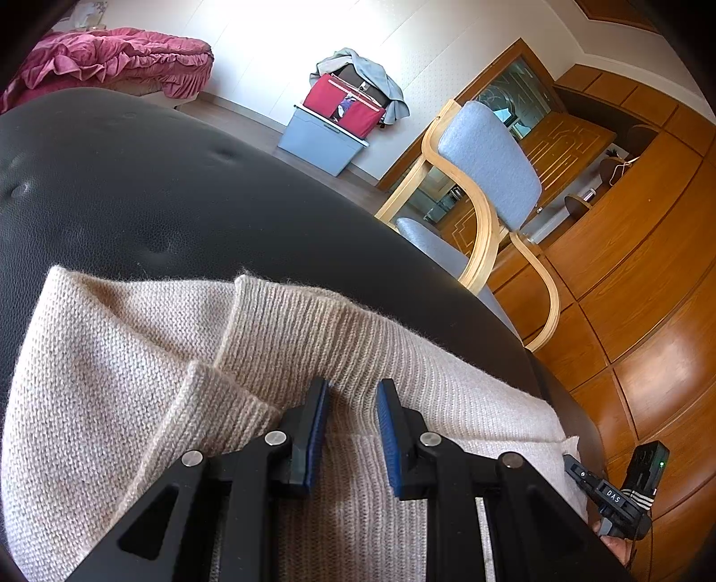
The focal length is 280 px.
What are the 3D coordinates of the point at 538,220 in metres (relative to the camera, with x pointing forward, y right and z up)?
(1.676, 1.424, 0.704)

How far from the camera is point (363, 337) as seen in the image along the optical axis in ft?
0.429

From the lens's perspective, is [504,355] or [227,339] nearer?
[227,339]

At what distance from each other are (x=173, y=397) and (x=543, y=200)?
228.9 cm

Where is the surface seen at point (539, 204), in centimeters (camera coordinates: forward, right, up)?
(161.0, 141.1, 80.8)

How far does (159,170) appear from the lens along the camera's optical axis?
0.465ft

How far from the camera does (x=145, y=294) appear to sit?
0.300 feet

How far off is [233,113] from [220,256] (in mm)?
2248

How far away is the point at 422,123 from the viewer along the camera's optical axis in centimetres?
180.1

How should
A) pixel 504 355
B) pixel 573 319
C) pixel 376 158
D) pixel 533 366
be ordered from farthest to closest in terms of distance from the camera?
pixel 376 158, pixel 573 319, pixel 533 366, pixel 504 355

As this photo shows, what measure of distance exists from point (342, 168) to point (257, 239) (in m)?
1.911

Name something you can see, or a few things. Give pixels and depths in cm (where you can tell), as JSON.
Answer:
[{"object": "chair", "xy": [487, 170], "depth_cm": 63.2}, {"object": "sweater", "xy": [112, 358]}]

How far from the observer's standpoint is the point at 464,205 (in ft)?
8.002

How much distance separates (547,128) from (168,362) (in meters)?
2.934

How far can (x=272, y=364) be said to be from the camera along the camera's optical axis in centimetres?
10.5

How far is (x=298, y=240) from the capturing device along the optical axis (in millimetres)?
190

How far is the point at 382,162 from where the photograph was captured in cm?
206.1

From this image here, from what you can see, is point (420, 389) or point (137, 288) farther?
point (420, 389)
